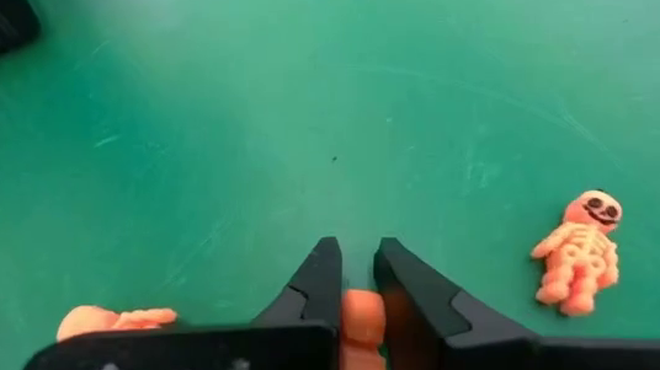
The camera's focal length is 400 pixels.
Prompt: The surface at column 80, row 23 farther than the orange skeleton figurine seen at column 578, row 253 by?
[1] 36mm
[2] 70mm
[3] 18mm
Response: 2

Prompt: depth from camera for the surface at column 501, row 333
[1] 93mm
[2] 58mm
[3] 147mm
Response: 2

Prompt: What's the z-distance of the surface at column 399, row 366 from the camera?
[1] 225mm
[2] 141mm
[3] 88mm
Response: 3

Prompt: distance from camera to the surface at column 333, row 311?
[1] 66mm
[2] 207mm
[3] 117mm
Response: 1

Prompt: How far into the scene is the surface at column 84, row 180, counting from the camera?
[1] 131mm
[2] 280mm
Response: 1

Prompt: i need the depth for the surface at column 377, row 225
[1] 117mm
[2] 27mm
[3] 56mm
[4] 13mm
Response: 1

